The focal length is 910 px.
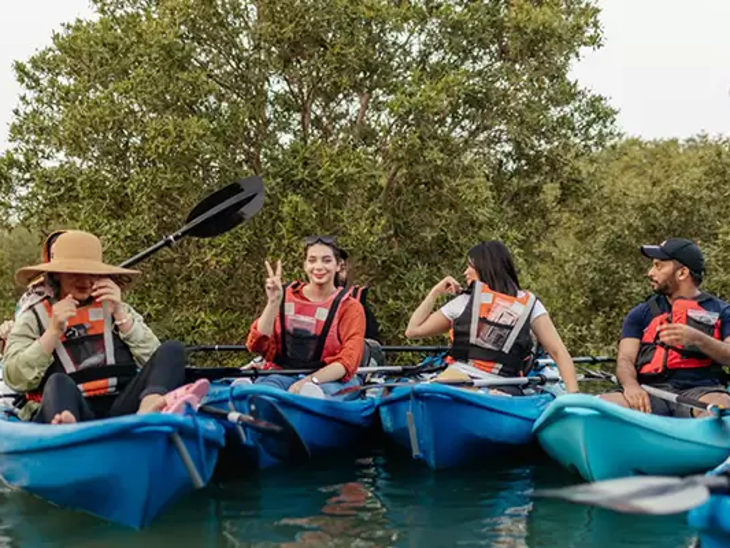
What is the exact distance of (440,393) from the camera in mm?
5335

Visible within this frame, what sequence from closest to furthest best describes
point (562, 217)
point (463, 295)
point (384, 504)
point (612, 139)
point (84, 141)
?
point (384, 504) → point (463, 295) → point (84, 141) → point (612, 139) → point (562, 217)

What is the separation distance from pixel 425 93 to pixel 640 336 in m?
5.04

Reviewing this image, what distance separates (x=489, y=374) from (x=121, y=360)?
237 centimetres

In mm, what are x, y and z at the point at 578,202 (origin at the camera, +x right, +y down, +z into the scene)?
(2961, -999, 12903)

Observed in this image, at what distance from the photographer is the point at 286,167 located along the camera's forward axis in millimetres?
10582

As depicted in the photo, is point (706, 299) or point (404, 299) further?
point (404, 299)

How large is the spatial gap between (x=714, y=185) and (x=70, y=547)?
12.5m

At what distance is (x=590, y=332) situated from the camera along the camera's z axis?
13.7 meters

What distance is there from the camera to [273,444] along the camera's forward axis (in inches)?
220

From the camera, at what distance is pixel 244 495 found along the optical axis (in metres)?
5.16

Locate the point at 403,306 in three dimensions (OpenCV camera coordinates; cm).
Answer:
(45, 38, 1090)

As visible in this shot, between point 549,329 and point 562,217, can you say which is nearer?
point 549,329

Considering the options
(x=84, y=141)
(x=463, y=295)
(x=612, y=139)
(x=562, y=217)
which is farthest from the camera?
(x=562, y=217)

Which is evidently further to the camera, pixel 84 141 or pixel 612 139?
pixel 612 139

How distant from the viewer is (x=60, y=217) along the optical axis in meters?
10.9

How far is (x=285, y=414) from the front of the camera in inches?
211

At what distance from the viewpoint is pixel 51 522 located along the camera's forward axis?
4376 mm

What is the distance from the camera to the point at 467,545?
420 centimetres

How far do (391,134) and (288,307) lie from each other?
516cm

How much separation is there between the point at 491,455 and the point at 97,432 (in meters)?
2.72

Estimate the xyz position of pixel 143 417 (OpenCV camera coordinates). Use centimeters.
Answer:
(-95, 61, 386)

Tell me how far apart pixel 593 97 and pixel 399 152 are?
317 cm
